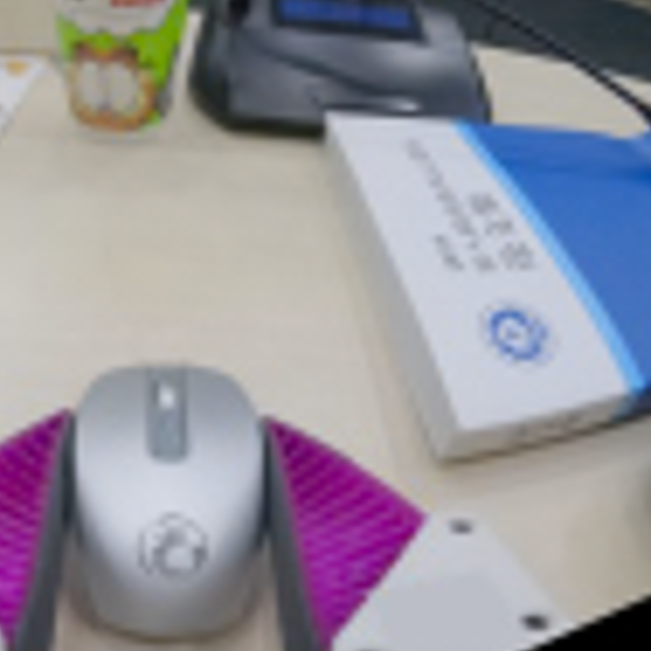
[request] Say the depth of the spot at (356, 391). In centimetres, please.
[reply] About 24.2 cm from the camera.
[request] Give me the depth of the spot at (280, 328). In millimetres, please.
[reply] 254 mm from the camera.
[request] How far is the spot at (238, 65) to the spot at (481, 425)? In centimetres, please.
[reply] approx 25.6 cm
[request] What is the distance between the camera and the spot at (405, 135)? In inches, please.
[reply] Approximately 13.4 in.
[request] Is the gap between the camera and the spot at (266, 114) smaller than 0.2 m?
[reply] nope
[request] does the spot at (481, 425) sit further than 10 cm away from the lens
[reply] yep
